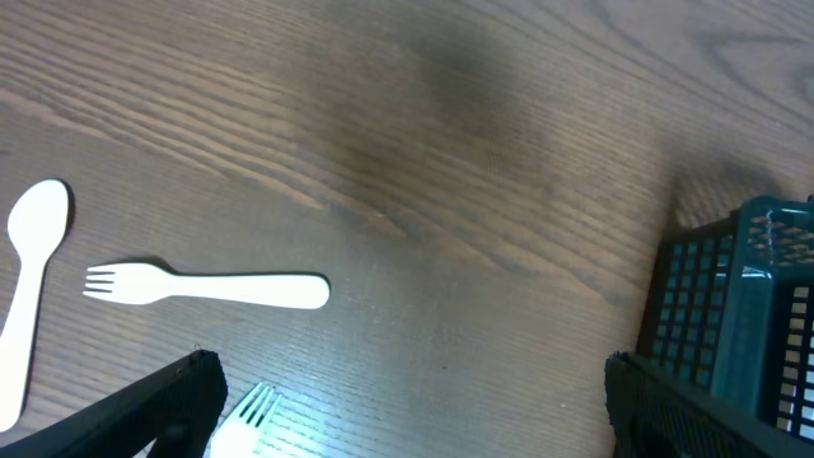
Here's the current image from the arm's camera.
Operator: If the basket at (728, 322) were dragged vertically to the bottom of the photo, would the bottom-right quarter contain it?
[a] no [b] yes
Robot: [b]
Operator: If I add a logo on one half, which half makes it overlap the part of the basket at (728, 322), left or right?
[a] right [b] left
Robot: [a]
